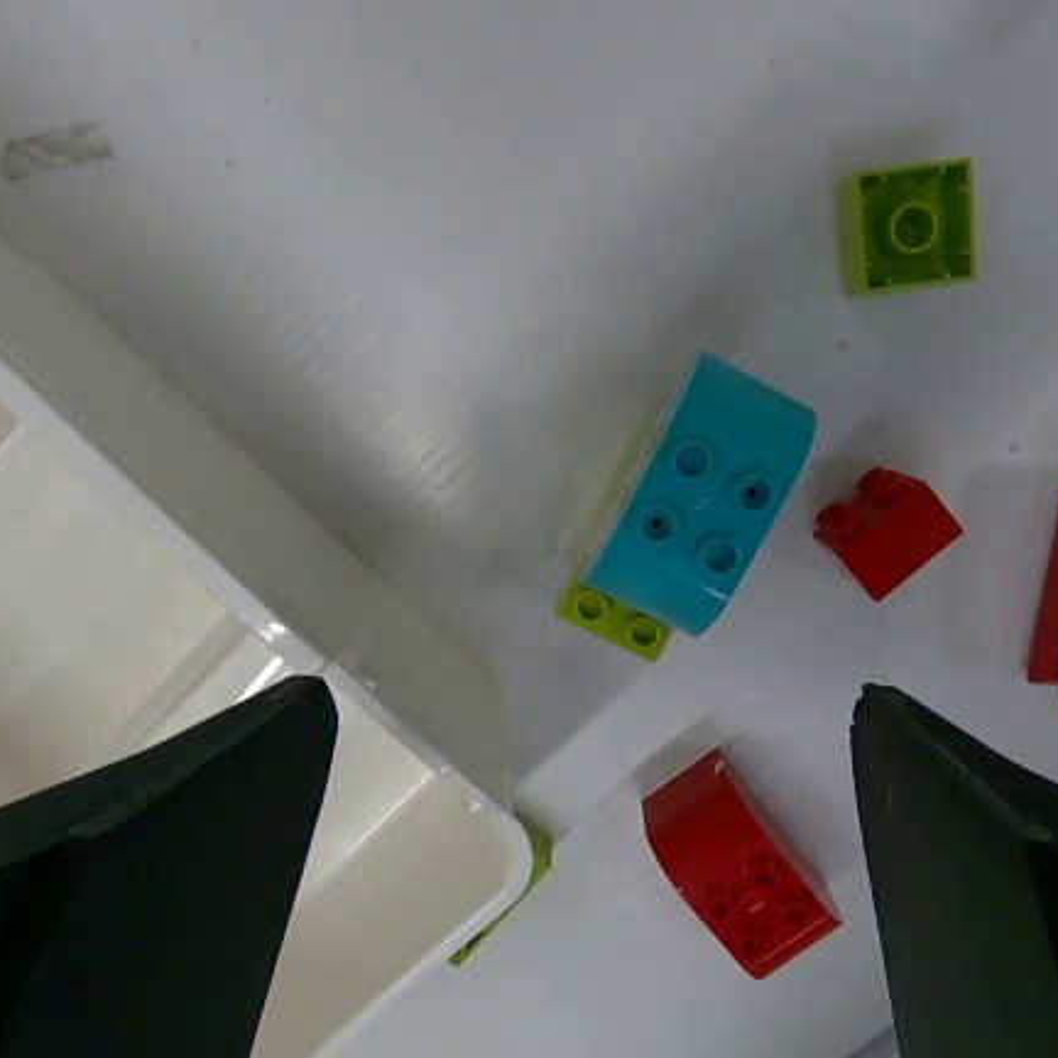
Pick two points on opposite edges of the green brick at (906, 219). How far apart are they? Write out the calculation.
True size: about 3.1 cm
Edge pixels: (900, 166), (914, 285)
Apparent size = sqrt((914 - 900)^2 + (285 - 166)^2) = 120 px
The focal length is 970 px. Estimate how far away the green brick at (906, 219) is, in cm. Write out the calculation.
Distance from the camera = focal length * true size / apparent size = 970 * 3.1 / 120 = 25.1 cm
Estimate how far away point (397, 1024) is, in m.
0.334
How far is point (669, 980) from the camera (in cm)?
33.4
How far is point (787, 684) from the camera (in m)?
0.309
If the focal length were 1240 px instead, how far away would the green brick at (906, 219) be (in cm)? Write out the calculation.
Distance from the camera = focal length * true size / apparent size = 1240 * 3.1 / 120 = 32.0 cm
